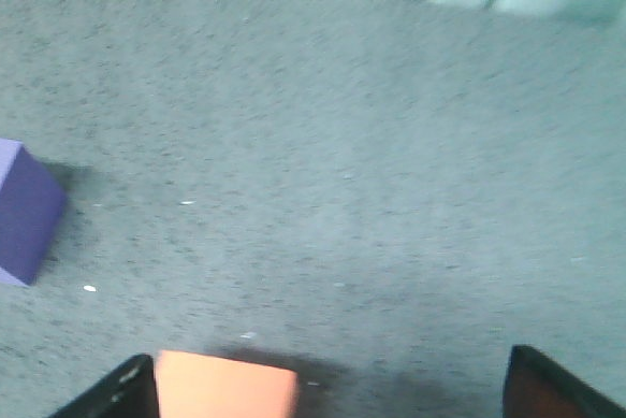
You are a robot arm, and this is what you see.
Taken left-right from the claw, the orange block is located 5 centimetres left.
In the photo, the purple cube is found to the left of the gripper.
From the look of it, the purple cube is 28 centimetres from the camera.
Along the tool axis, the orange block sits beyond the tool tip by 9 centimetres.
On the wrist cam picture, the orange block is away from where the fingers aim, vertically, by 7 centimetres down.
